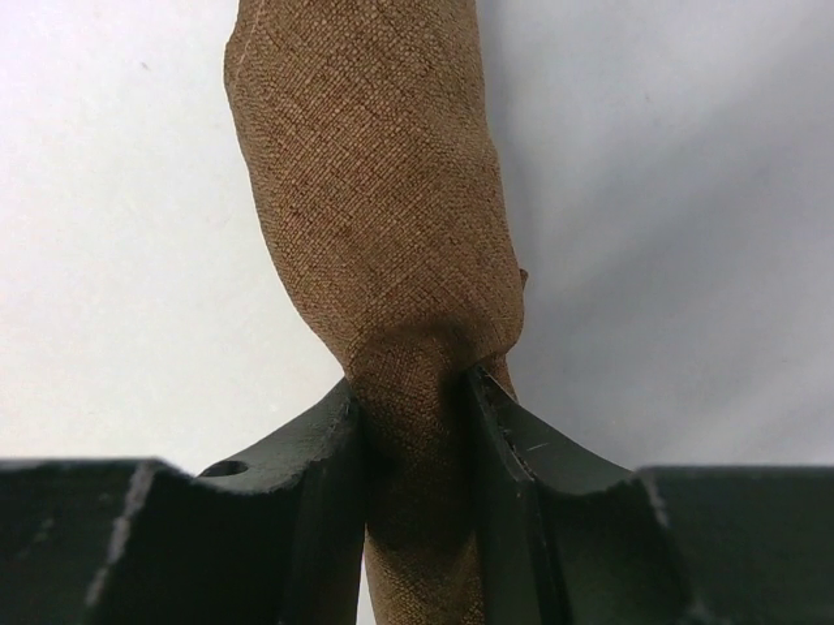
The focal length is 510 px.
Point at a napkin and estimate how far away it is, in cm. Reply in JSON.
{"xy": [378, 195], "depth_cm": 10.8}
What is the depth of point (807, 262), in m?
0.134
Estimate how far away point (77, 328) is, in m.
0.195
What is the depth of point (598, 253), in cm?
14.7
